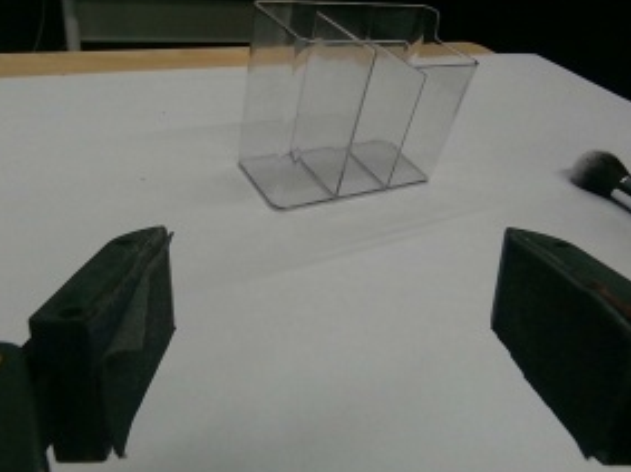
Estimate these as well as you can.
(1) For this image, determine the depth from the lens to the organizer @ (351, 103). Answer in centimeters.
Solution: 26.2
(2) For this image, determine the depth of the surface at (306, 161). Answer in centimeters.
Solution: 27.5
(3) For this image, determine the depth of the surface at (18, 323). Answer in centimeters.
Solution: 19.4
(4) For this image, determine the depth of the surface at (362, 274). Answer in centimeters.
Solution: 26.2
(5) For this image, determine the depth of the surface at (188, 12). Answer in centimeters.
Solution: 162.0
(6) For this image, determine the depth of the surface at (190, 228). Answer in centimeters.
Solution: 26.2
